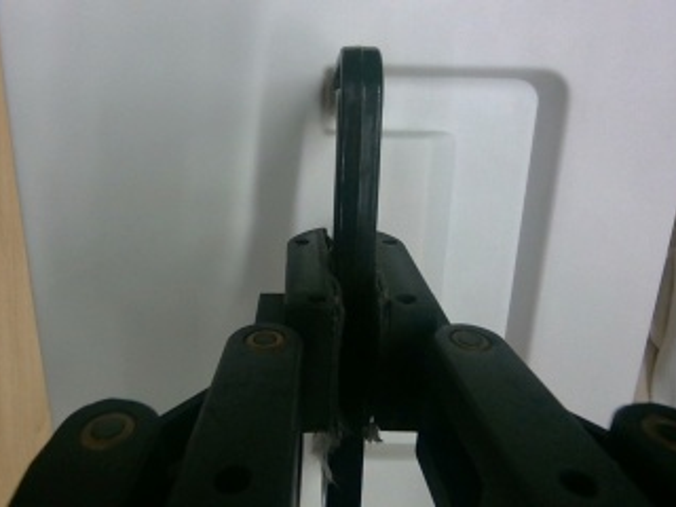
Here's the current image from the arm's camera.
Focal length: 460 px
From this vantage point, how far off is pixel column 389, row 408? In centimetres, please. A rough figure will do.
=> 8
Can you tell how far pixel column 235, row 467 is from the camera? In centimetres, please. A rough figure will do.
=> 5
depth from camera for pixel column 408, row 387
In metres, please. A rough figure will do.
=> 0.08
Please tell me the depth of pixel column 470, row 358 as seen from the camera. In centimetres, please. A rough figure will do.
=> 7
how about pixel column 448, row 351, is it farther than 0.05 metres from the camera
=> Yes
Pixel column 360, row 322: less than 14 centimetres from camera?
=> Yes
